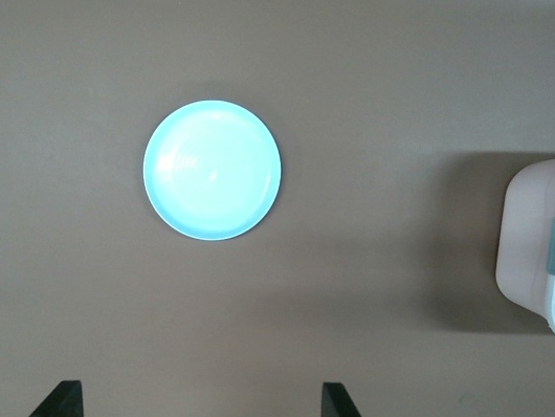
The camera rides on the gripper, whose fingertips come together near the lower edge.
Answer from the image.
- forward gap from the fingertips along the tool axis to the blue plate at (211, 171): 40.9 cm
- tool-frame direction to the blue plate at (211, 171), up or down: up
